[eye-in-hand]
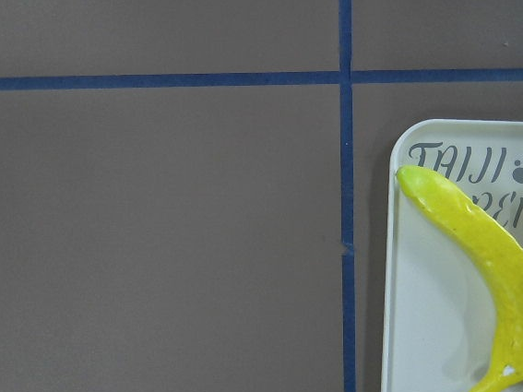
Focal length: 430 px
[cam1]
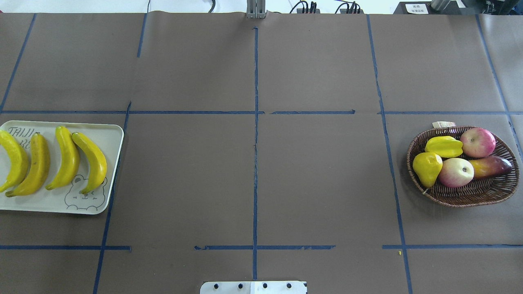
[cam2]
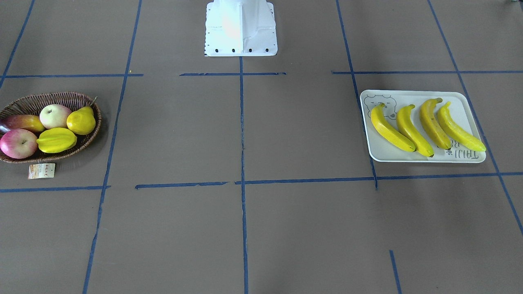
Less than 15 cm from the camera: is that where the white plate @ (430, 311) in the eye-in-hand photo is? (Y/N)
N

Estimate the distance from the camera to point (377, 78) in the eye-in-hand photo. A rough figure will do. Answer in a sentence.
It's 34 cm away.

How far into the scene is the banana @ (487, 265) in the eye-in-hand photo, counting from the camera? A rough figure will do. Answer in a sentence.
I'd estimate 32 cm.

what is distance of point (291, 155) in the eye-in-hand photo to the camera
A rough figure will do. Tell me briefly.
About 34 cm.

